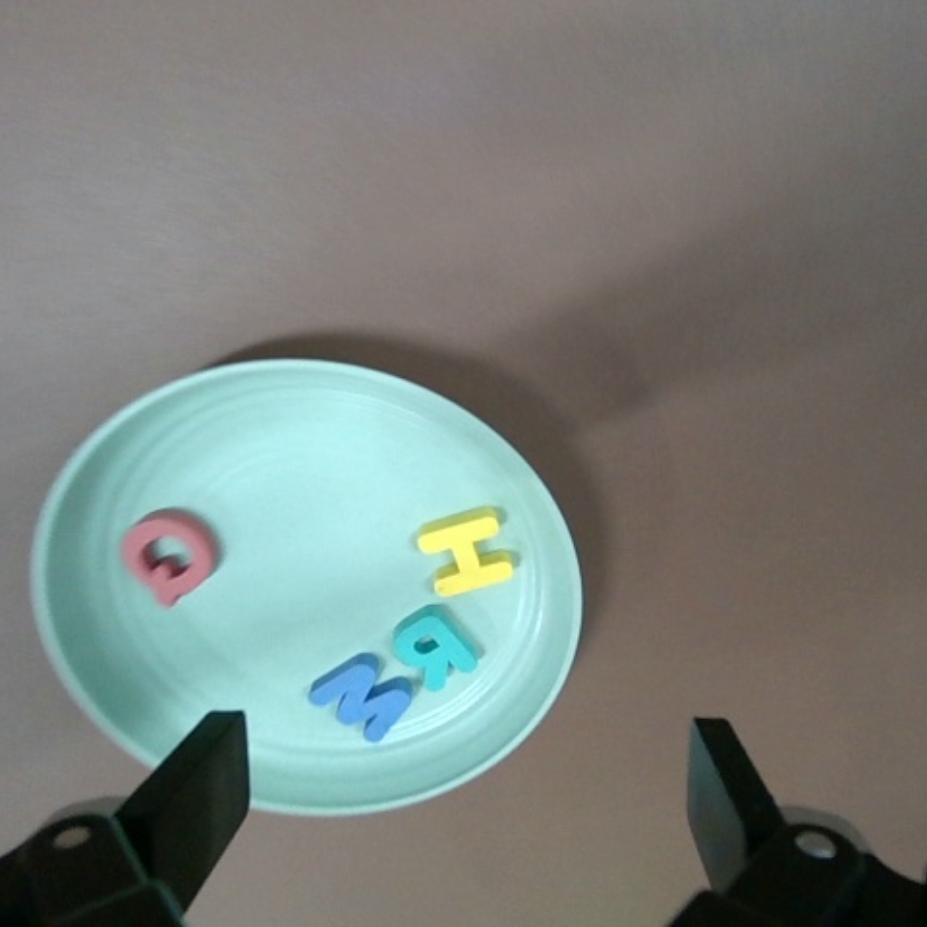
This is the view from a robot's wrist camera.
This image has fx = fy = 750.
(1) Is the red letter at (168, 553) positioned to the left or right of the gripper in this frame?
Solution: I'm going with left.
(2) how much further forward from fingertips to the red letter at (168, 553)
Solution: 12.4 cm more.
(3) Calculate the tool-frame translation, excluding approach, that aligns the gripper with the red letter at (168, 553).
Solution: You'd move 12.4 cm left and 2.0 cm up.
